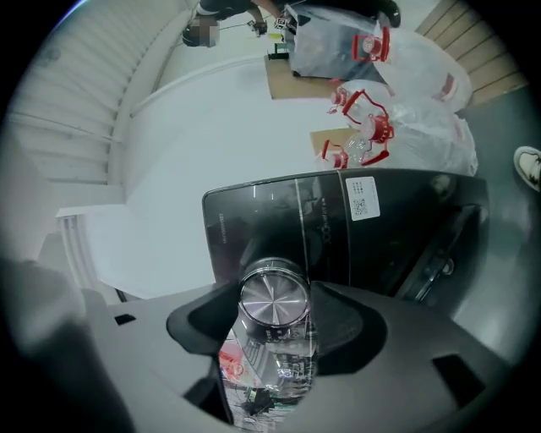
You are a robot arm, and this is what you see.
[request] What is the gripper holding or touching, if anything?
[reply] A round, silver-faced knob
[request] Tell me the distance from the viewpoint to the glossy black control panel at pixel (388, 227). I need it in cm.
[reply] Roughly 9.9 cm.
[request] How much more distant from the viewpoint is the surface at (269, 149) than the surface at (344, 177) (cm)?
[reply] Roughly 75.8 cm.
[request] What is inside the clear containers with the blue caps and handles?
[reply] The caps and handles are red, not blue.
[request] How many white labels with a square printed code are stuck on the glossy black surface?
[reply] There is one white label with a printed code.
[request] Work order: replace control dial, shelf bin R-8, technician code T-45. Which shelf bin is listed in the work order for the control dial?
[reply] R-8
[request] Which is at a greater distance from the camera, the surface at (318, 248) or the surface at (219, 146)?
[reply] The surface at (219, 146).
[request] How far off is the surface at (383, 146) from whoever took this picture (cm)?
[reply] Roughly 24.2 cm.
